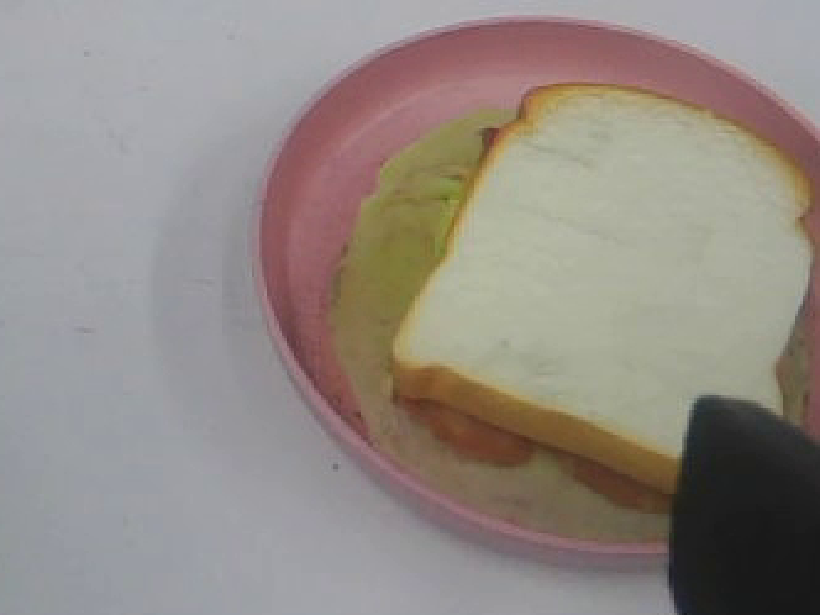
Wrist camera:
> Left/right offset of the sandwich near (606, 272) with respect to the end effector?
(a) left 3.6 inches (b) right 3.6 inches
b
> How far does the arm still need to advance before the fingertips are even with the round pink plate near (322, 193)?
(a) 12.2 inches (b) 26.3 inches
a
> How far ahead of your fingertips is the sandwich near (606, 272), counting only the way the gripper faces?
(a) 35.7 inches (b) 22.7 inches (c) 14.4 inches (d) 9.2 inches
d
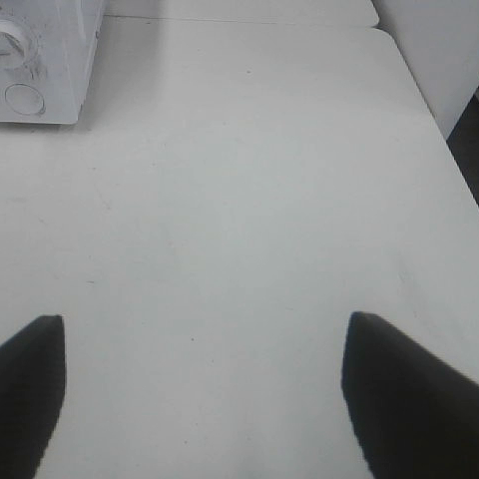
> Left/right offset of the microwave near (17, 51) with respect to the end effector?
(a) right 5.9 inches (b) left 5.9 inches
b
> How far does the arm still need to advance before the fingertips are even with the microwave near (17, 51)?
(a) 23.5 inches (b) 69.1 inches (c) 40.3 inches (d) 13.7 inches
d
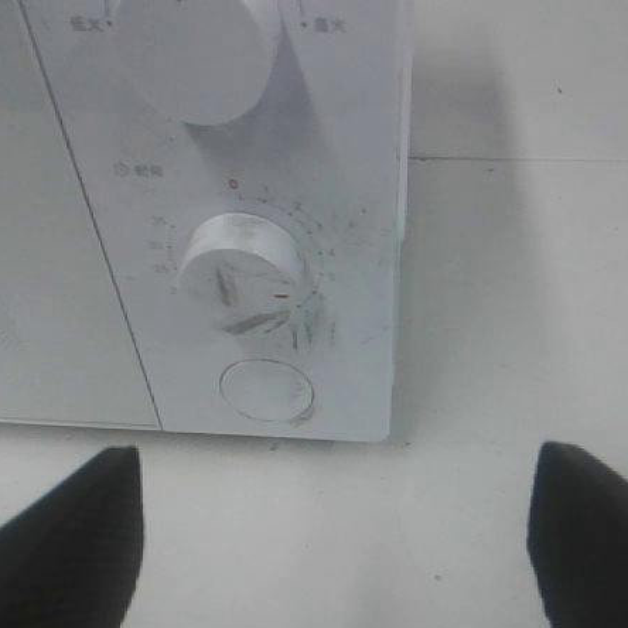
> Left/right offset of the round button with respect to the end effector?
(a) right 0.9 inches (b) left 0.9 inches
b
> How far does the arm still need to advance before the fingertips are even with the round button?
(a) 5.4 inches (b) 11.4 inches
a
